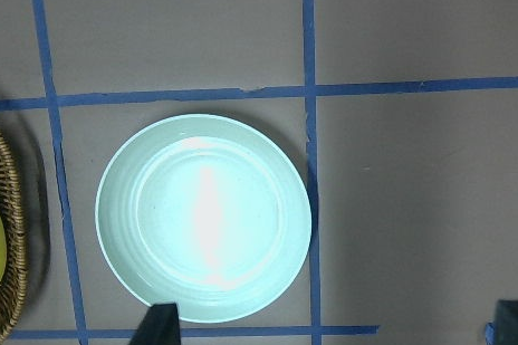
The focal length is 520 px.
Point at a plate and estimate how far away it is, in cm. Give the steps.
Position in the image: (203, 213)
Edge pixels: (102, 175), (304, 258)
Apparent size = √((304 - 102)² + (258 - 175)²) = 218 px
Actual size ≈ 19.9 cm
Distance from the camera = focal length × actual size / apparent size = 520 × 19.9 / 218 = 47.5 cm
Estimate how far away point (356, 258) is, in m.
0.51
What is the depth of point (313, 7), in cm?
45.6
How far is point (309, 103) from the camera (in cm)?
47.4
